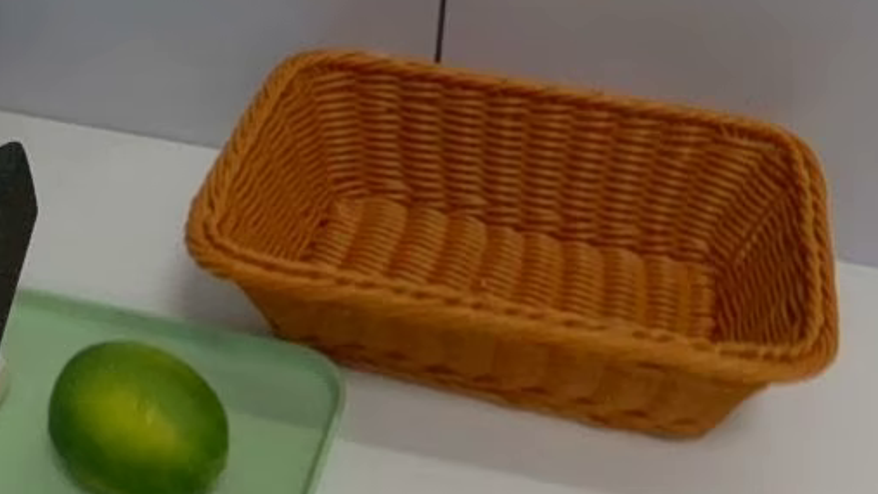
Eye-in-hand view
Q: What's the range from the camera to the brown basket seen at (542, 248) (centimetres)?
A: 62.7 centimetres.
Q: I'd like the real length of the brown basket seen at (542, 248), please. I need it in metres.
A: Roughly 0.288 metres.
